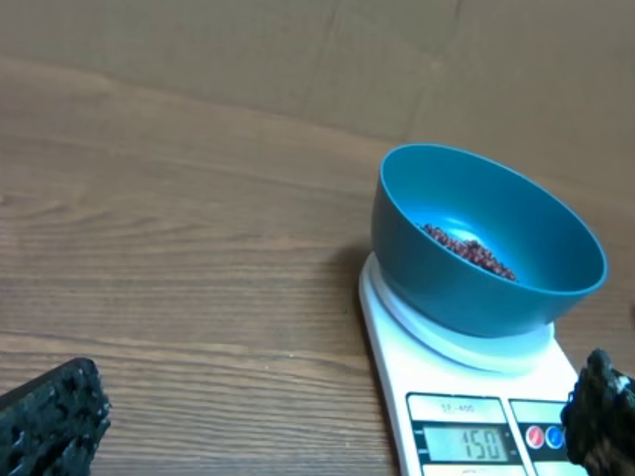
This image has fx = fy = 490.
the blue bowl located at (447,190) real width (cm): 13.5
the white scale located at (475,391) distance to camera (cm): 31.0
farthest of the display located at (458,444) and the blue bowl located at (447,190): blue bowl
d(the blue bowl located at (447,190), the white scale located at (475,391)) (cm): 17.1
